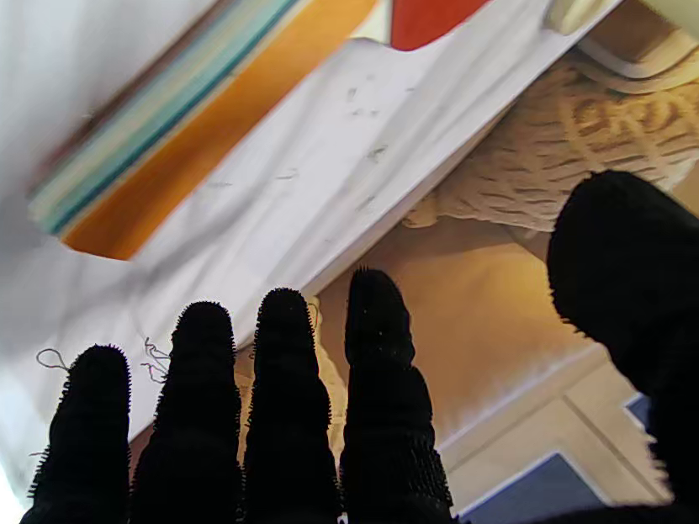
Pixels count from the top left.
From where this photo was taken, how far away is the spot at pixel x=27, y=296? -> 126 mm
Could you estimate how far the spot at pixel x=393, y=104 is from the camera? -> 220 mm
Which sits closer to the camera, the spot at pixel x=591, y=375 or the spot at pixel x=6, y=44, in this frame? -> the spot at pixel x=6, y=44
How far from the camera would you say the spot at pixel x=579, y=386 is? -> 458 mm
Distance between the spot at pixel x=591, y=375 and the spot at pixel x=495, y=356 please -> 81 mm
Depth estimate for the spot at pixel x=495, y=356, please. -> 477 mm
In this picture, how far from the camera is the spot at pixel x=328, y=351? -> 513 mm
Between the spot at pixel x=6, y=44 and the spot at pixel x=579, y=386, how far is it? -> 494 mm
